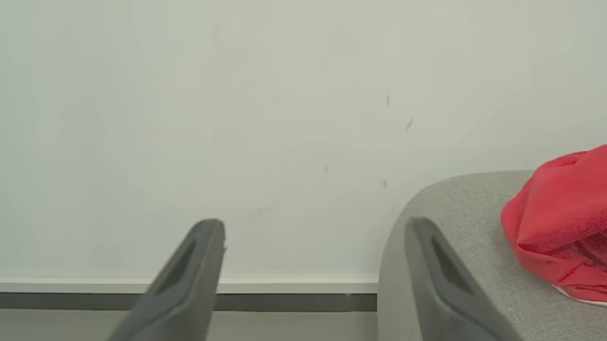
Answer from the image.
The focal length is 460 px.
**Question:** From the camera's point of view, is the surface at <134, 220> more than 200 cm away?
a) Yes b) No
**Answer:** b)

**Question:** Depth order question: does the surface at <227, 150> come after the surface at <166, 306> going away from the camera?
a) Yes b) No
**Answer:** a)

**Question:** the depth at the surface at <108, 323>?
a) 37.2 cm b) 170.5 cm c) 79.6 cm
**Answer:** c)

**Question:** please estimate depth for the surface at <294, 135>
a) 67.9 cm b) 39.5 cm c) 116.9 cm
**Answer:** a)

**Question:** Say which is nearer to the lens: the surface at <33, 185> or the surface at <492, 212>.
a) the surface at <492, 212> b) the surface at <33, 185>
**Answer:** a)

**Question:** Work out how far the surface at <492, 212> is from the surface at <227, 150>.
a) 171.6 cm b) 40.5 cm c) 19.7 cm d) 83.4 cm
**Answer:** b)

